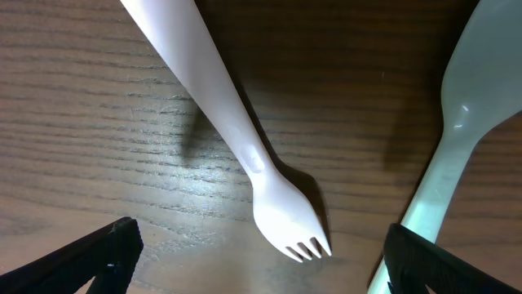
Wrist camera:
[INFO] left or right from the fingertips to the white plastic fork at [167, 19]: left
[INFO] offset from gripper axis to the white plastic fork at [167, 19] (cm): left: 3, up: 7
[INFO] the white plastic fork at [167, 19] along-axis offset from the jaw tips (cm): 3
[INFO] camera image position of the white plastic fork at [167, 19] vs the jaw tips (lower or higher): higher
